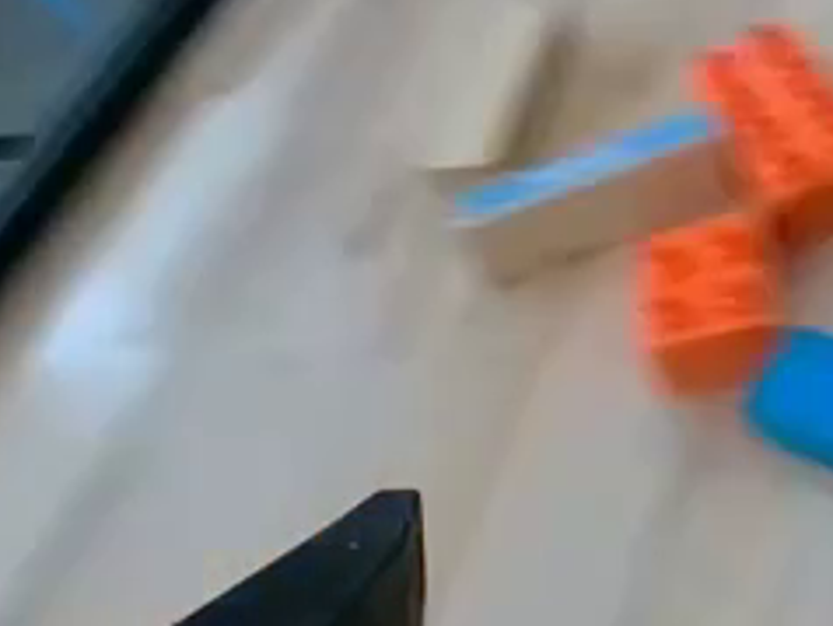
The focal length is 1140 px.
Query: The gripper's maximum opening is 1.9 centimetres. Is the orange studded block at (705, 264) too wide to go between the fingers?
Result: yep
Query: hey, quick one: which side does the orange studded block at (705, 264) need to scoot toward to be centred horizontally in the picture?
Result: left
